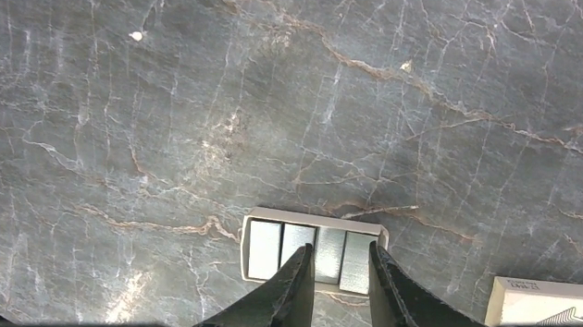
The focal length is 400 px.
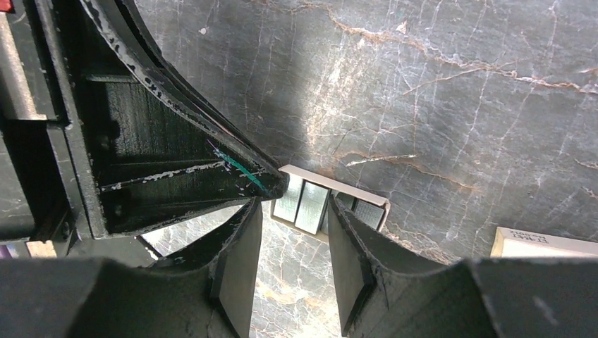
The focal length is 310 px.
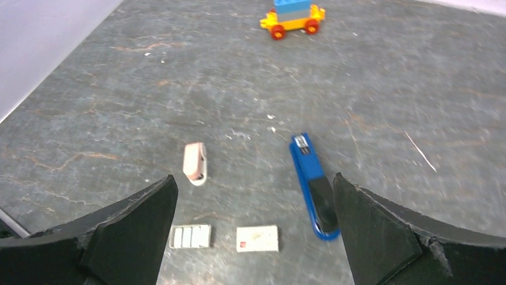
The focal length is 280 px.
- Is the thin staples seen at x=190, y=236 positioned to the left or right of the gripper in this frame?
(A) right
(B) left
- (B) left
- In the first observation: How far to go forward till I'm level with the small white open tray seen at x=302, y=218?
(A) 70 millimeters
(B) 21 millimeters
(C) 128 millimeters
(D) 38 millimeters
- (B) 21 millimeters
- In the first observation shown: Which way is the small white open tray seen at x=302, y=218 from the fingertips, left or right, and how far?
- 16 millimeters left
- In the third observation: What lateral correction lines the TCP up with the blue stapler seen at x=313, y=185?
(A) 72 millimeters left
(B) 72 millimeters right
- (B) 72 millimeters right
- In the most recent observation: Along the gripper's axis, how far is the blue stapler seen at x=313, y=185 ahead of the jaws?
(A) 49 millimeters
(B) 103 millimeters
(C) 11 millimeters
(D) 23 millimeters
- (B) 103 millimeters
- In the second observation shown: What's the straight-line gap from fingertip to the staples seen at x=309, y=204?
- 16 millimeters
